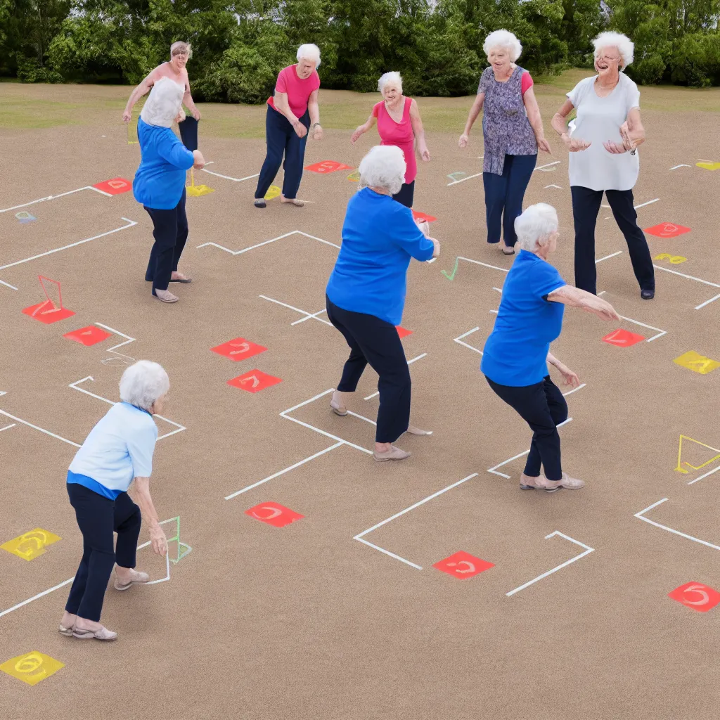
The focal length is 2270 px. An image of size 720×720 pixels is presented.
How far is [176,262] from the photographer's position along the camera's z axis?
55.0ft

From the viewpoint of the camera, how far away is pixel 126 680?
9.92 meters

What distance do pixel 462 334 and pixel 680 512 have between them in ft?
12.2

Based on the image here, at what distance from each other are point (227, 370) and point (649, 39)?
12.2 metres

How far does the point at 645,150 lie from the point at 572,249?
3920 millimetres

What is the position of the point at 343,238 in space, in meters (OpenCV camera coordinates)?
(-0.09, -0.68, 12.59)

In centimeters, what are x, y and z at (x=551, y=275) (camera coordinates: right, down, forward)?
(96, -42, 1142)

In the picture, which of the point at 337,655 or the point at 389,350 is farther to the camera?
the point at 389,350

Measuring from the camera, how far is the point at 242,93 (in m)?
24.3

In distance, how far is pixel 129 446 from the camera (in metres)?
9.88

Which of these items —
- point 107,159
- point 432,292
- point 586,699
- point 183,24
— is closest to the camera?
point 586,699

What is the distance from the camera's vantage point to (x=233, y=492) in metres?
12.4

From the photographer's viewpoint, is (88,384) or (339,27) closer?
(88,384)

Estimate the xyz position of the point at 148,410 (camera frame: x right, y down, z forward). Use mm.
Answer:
(-934, 222, 9998)

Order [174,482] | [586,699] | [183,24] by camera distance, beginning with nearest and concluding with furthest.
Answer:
[586,699]
[174,482]
[183,24]

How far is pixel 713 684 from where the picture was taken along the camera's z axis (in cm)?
986

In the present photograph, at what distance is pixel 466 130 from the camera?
17264mm

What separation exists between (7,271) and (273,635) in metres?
7.17

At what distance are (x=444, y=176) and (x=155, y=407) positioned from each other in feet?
35.4

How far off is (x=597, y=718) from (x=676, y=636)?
1054 mm

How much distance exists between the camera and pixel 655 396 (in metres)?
14.1

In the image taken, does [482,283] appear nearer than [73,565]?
No

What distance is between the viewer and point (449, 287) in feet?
55.1
